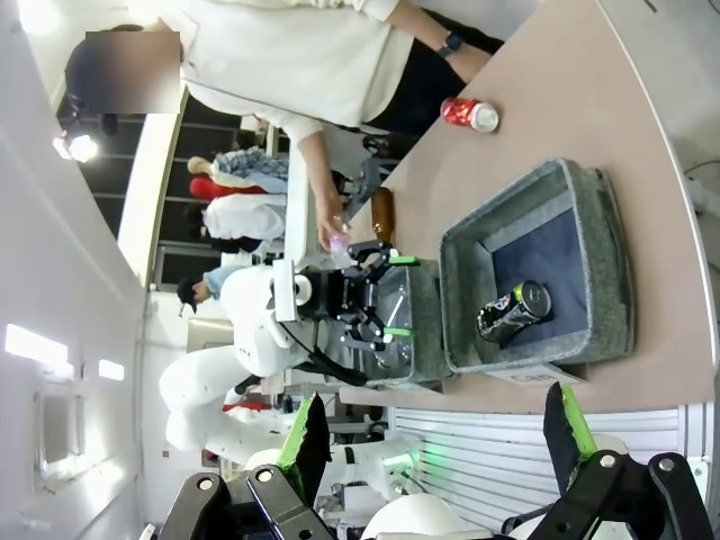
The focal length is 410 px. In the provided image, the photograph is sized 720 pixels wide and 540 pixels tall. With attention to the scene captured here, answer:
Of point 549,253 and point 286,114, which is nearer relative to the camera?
point 549,253

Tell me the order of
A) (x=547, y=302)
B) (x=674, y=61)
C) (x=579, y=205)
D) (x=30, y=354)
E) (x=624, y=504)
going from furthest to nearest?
(x=30, y=354)
(x=674, y=61)
(x=547, y=302)
(x=579, y=205)
(x=624, y=504)

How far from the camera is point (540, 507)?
608mm

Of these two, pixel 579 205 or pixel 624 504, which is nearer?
pixel 624 504

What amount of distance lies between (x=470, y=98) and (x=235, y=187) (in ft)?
12.15

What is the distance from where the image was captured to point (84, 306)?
3154 mm

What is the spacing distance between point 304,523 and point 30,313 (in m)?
2.91

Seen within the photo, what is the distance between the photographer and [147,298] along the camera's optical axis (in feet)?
18.37

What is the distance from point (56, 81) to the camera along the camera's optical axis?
3255 mm

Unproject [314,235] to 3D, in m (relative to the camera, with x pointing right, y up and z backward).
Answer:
(-0.213, 0.250, -2.184)

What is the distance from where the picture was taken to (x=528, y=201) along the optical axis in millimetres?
509

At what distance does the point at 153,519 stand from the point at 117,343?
8.889 feet

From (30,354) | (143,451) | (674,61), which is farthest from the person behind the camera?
(143,451)

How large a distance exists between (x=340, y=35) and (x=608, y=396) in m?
0.84

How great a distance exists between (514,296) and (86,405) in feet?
12.62

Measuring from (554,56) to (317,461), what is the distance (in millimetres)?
602

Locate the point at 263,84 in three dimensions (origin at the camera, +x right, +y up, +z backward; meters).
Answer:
(-0.211, 0.461, -0.870)

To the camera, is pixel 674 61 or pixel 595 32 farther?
pixel 674 61

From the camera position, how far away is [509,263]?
0.58 m

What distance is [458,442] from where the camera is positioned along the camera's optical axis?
0.90 m

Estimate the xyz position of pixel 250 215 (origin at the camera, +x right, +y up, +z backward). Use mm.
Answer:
(-1021, 658, -3917)

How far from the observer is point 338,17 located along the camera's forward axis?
2.489 ft

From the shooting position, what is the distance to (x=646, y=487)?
7.2 centimetres
